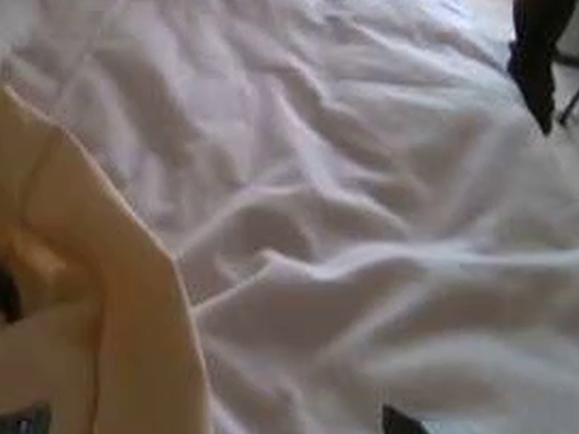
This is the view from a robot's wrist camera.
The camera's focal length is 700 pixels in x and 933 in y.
Query: Depth to pixel (x=494, y=304), please.
Result: 398 millimetres.
Query: Depth to pixel (x=353, y=287), please.
Result: 384 millimetres.
Query: Depth to pixel (x=458, y=392), please.
Result: 341 millimetres.
Query: Depth to pixel (x=383, y=351), please.
Result: 352 millimetres.
Query: Depth to pixel (x=114, y=279), please.
Result: 341 millimetres.
Query: Depth to pixel (x=511, y=281), please.
Result: 419 millimetres.
Query: Quick sanity check: pixel (x=206, y=360) more than 180 millimetres out from the camera?
Result: Yes.
Query: distance from pixel (x=383, y=351) to pixel (x=114, y=279)?
Result: 135 millimetres.
